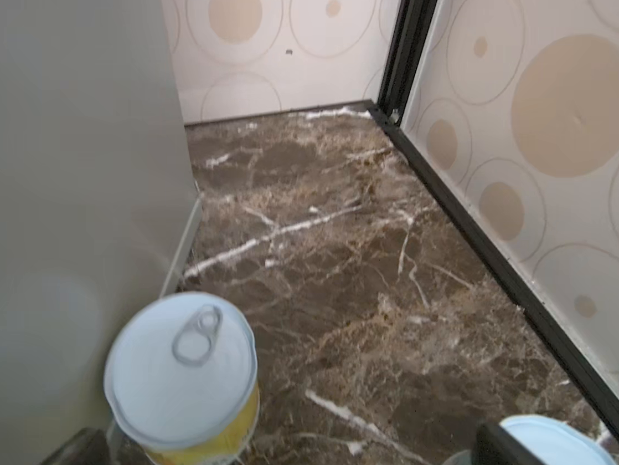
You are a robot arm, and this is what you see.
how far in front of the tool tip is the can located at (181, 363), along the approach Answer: 0.08 m
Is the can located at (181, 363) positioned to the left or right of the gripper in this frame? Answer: left
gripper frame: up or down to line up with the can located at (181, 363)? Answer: down
